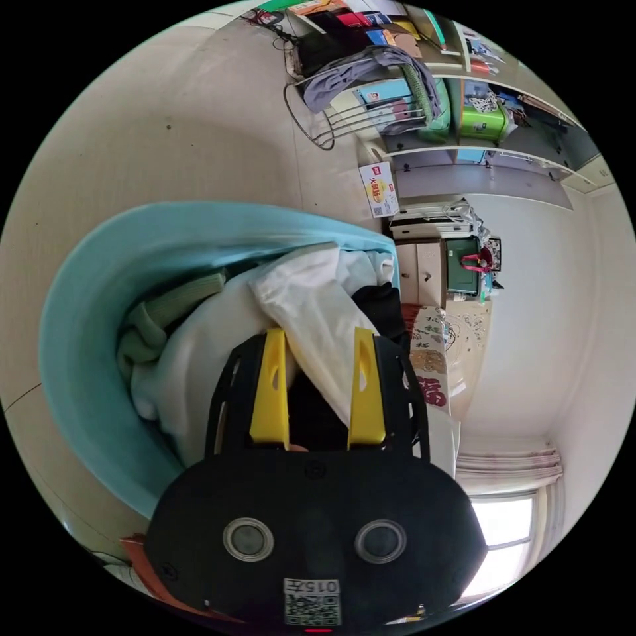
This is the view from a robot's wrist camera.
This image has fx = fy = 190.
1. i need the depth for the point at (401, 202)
About 193.1 centimetres.
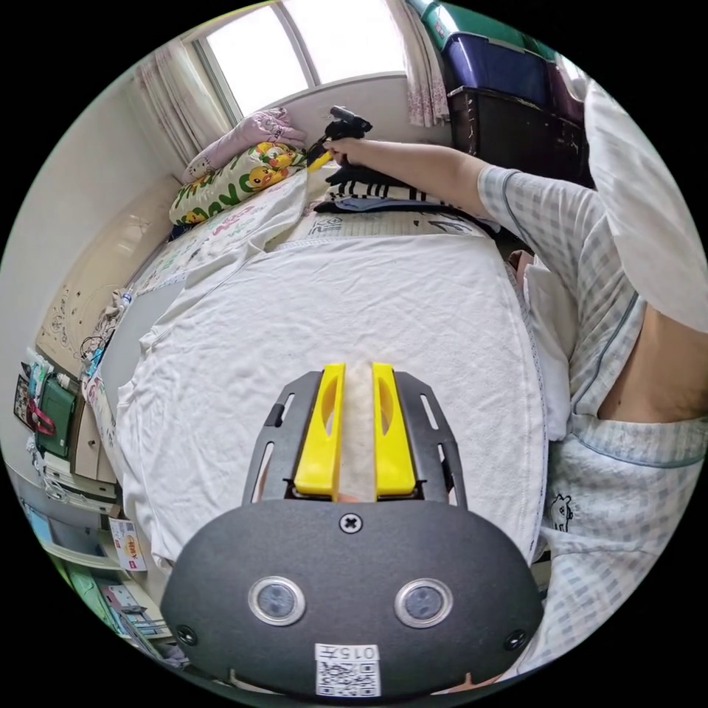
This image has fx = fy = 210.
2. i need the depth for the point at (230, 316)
About 39.8 centimetres.
